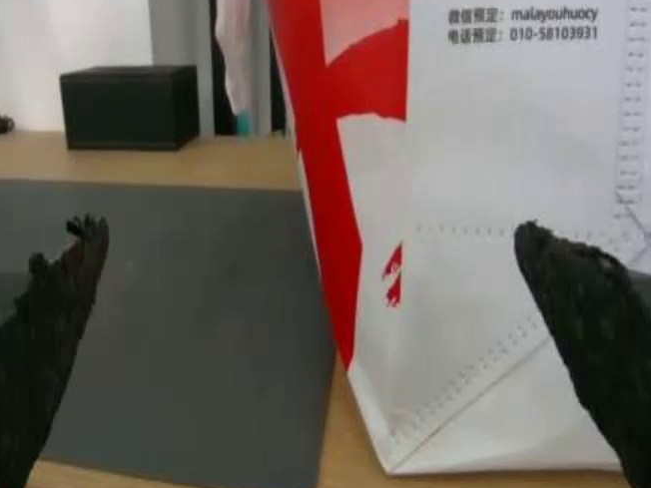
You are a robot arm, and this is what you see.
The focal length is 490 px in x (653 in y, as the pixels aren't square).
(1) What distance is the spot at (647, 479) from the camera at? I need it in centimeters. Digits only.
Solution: 9.4
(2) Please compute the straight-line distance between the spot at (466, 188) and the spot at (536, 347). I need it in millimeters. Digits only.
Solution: 69
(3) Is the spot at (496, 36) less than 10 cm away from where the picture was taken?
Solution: No
